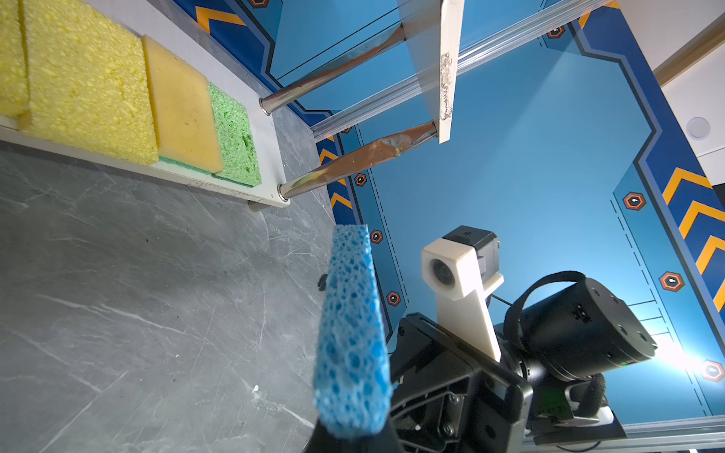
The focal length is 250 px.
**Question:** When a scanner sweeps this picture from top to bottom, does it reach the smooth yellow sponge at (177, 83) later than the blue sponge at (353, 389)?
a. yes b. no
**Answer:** b. no

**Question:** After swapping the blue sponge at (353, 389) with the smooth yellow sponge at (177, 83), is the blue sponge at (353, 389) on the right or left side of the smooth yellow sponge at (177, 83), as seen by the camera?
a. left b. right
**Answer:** a. left

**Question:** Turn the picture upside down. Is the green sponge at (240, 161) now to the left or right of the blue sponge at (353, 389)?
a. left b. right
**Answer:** b. right

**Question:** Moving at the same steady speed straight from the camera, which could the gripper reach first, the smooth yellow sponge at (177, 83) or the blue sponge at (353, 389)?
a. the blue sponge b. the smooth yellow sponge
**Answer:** a. the blue sponge

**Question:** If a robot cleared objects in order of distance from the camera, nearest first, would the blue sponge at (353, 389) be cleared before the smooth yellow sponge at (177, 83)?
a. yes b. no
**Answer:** a. yes

